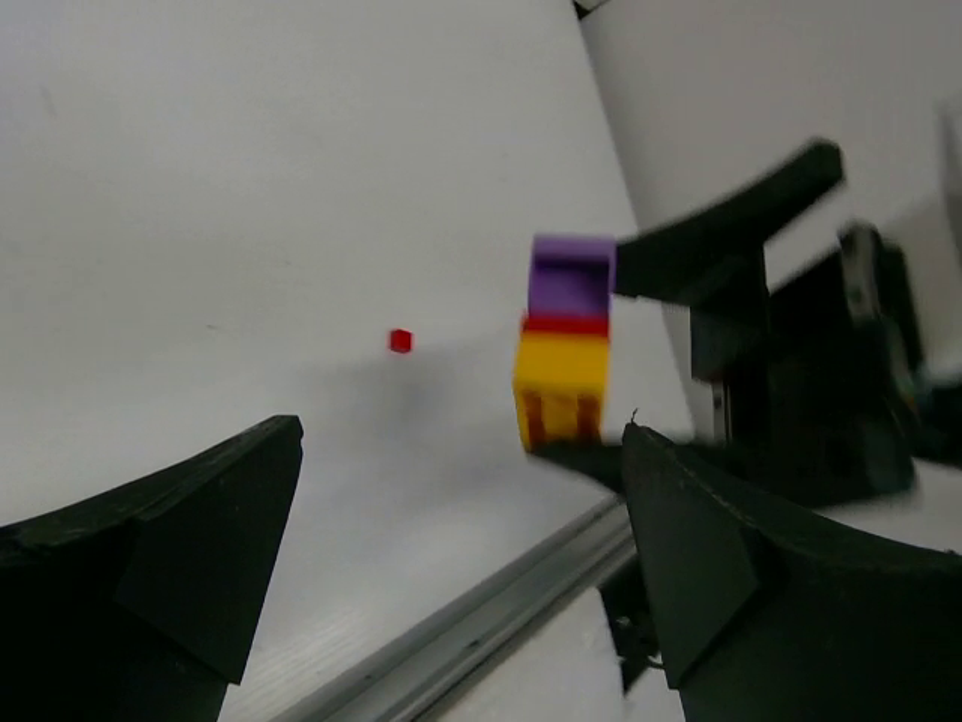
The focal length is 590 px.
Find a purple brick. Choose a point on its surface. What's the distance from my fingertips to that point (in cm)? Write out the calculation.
Where the fingertips would meet: at (456, 432), depth: about 14.9 cm
Purple brick: at (573, 266), depth: about 22.5 cm
Forward = object depth - fingertip depth = 22.5 - 14.9 = 7.6 cm
Right of the fingertips: about 4.1 cm
Down from the fingertips: about -5.5 cm
Total distance = sqrt(forward^2 + right^2 + down^2) = sqrt(7.6^2 + 4.1^2 + (-5.5)^2) = 10.2 cm
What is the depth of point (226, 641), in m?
0.108
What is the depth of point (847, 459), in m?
0.176
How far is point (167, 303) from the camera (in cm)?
35.4
